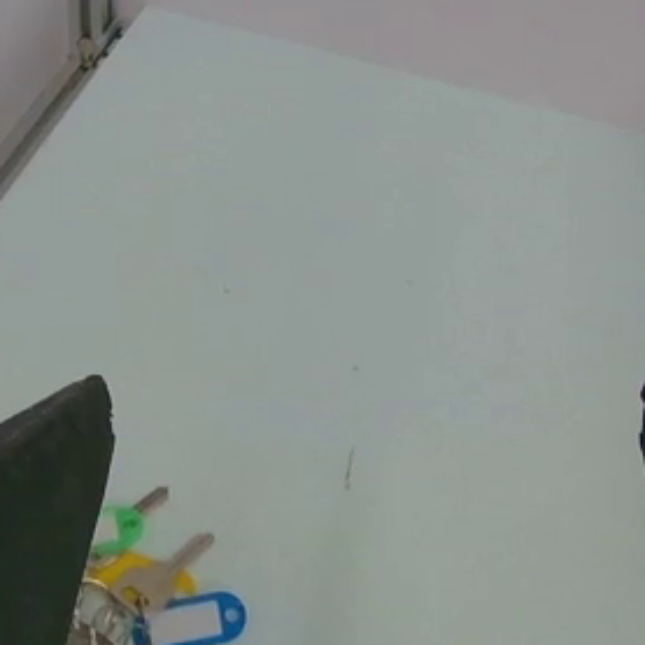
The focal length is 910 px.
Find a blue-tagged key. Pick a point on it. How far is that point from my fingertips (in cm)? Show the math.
Where the fingertips would meet: pixel (371, 404), depth ≈ 14.9 cm
Blue-tagged key: pixel (201, 620), depth ≈ 39.7 cm
Ahead = object depth - fingertip depth = 39.7 - 14.9 = 24.8 cm
Right of the fingertips ≈ -7.8 cm
Down from the fingertips ≈ 12.5 cm
Distance = sqrt(ahead^2 + right^2 + down^2) = sqrt(24.8^2 + (-7.8)^2 + 12.5^2) = 28.8 cm
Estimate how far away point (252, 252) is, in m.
0.564
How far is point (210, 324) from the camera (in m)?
0.517
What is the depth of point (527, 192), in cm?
66.3
